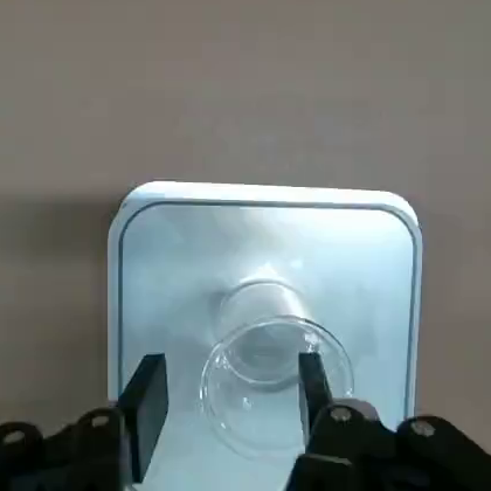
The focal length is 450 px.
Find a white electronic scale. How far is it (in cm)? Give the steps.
Location: (159, 246)
Edge pixels: (108, 336), (417, 336)
Size in pixels = 417 - 108 = 309 px
Physical size ≈ 14.2 cm
Depth = focal length · physical size / size in pixels = 450 · 14.2 / 309 = 20.7 cm
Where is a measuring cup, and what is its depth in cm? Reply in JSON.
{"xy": [276, 387], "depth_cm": 20.6}
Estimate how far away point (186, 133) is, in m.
0.231
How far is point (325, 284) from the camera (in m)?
0.207
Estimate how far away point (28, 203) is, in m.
0.227
